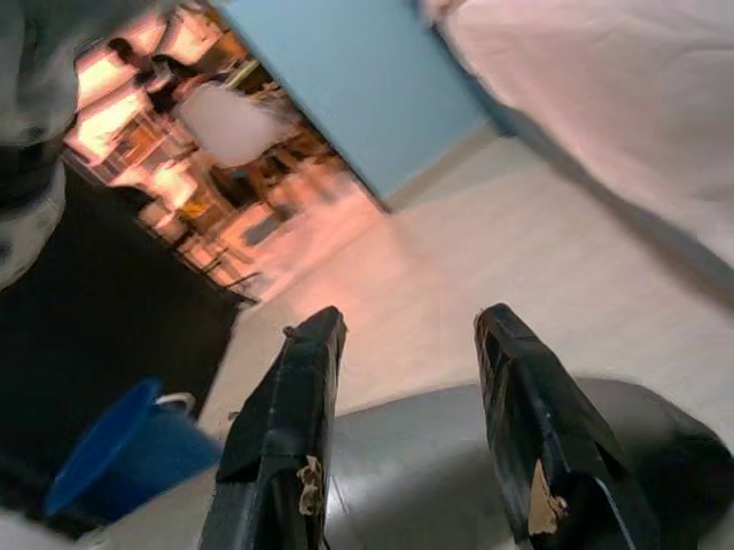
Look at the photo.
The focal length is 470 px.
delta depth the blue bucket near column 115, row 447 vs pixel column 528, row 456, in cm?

80.5 cm

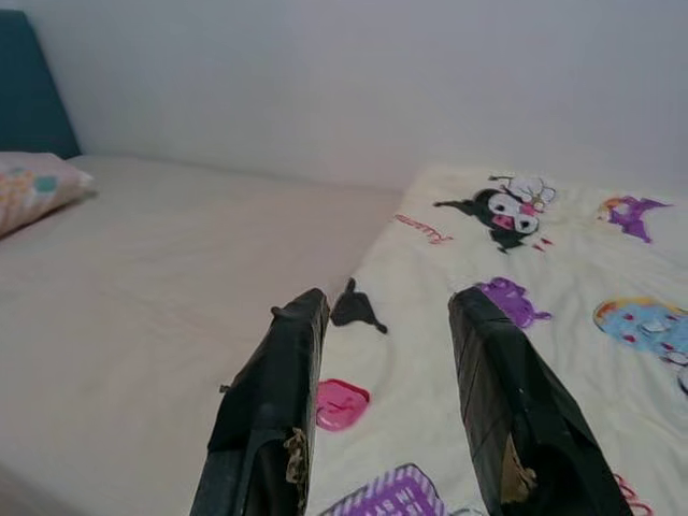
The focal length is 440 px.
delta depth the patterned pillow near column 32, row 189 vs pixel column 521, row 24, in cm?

19.9 cm

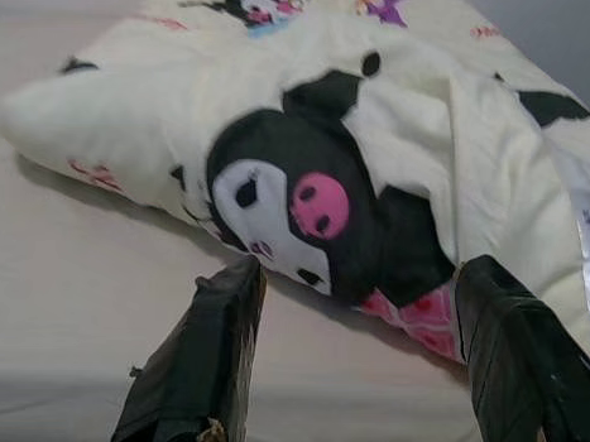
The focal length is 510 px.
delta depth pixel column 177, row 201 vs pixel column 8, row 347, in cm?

6.0 cm

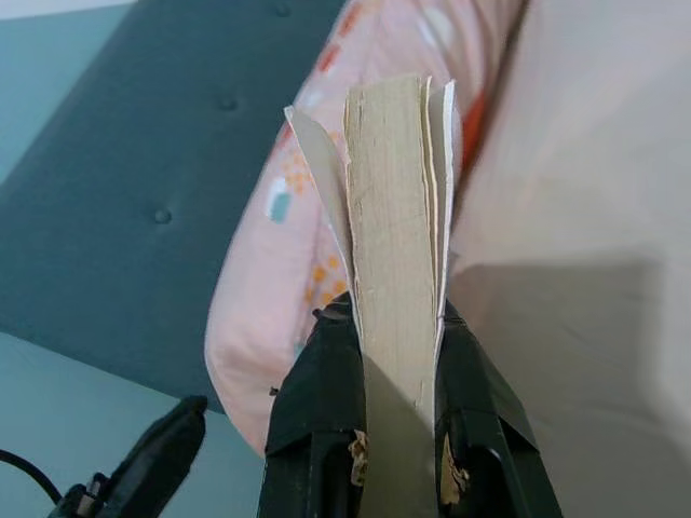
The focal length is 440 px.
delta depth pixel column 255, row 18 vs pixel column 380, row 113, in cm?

70.7 cm

